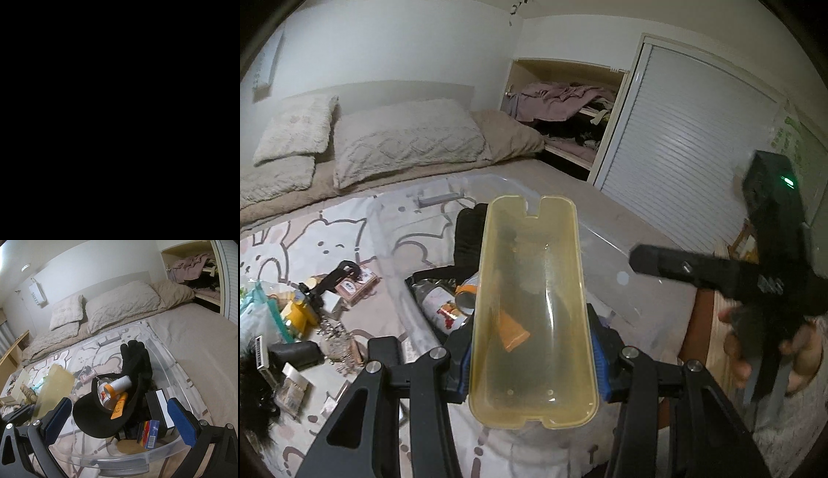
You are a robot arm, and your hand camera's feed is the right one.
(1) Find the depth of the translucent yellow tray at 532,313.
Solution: approximately 125mm
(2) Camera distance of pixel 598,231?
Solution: approximately 303mm
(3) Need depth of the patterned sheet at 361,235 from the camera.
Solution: approximately 461mm
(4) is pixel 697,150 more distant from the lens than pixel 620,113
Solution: no
